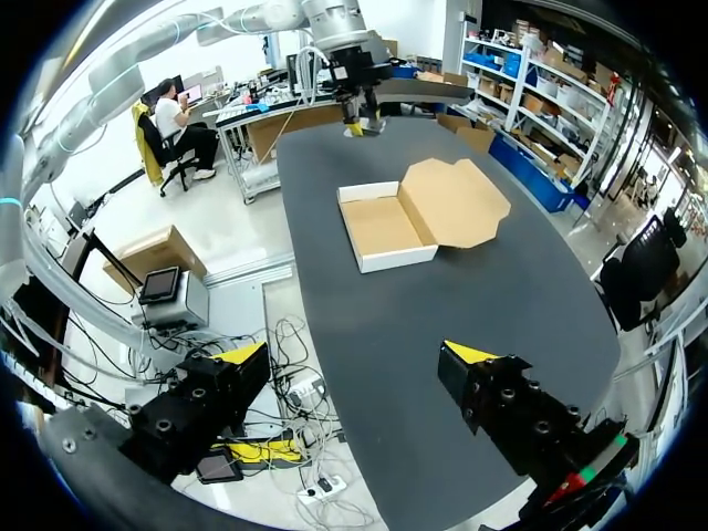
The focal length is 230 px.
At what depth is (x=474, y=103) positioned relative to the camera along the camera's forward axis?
2647 millimetres

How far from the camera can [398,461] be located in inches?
9.06

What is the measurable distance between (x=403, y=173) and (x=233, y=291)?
1.03 m

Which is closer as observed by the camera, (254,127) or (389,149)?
(389,149)

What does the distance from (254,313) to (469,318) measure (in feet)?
3.29

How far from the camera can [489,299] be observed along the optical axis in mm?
373

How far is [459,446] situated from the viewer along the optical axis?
0.23m

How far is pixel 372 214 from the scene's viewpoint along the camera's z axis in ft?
1.62

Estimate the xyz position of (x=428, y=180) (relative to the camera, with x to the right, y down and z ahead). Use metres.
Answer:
(0.160, -0.188, 0.475)

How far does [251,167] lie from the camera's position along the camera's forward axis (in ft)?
5.17

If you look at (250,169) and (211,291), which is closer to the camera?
(211,291)

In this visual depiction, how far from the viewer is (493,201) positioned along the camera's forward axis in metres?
0.39

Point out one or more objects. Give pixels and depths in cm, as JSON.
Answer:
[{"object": "box", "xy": [386, 228], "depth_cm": 47.0}]

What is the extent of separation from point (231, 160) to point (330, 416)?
63.65 inches

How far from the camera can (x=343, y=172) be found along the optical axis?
590mm

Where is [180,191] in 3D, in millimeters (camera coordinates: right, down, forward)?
(-1860, -785, 1862)

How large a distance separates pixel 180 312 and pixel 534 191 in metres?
3.03

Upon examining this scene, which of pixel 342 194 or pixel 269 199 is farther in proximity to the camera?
pixel 269 199
